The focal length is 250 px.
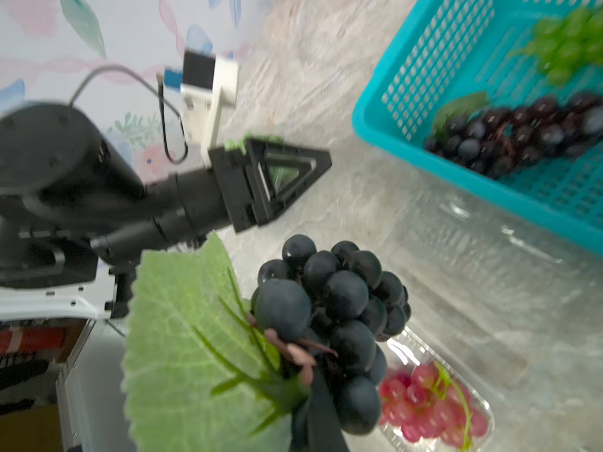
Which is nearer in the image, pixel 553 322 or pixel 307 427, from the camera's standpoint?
pixel 307 427

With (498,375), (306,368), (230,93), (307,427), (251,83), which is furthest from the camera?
(251,83)

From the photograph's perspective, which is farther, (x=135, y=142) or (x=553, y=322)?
(x=135, y=142)

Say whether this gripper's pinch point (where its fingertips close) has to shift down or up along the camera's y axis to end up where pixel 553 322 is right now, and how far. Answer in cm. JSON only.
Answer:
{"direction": "down", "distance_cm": 3.7}

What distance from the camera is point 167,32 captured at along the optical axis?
0.557m

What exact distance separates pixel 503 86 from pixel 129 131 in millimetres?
722

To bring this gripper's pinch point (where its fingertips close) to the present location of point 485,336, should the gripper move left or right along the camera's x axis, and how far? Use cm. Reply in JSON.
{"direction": "right", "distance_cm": 19.2}

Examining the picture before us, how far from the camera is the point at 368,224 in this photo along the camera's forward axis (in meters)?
0.362

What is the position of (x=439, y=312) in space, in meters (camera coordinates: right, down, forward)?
(0.161, 0.094, 0.290)

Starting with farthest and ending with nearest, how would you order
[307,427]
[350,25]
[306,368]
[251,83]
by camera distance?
[251,83]
[350,25]
[306,368]
[307,427]

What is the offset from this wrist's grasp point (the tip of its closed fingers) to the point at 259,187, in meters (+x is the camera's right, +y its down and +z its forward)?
(-0.038, -0.080, 0.113)

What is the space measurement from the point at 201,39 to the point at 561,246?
29.38 inches

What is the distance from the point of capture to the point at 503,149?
25.2 centimetres

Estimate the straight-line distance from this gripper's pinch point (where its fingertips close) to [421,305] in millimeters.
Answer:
254

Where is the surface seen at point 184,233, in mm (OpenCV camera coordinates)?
(-96, 6, 210)

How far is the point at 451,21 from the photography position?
0.902 ft

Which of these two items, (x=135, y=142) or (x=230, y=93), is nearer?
(x=230, y=93)

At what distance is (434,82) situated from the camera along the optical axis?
12.10 inches

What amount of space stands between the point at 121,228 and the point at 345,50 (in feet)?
1.502

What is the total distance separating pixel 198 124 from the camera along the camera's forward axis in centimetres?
23.3

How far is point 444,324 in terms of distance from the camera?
28.5 cm

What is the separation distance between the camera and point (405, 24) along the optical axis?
0.869 feet

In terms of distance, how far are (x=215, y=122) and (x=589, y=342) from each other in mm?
382

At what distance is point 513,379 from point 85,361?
94.9 cm

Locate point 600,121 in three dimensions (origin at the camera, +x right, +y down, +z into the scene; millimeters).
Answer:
(247, -80, 202)

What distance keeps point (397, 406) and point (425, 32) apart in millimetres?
371

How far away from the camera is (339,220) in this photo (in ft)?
1.276
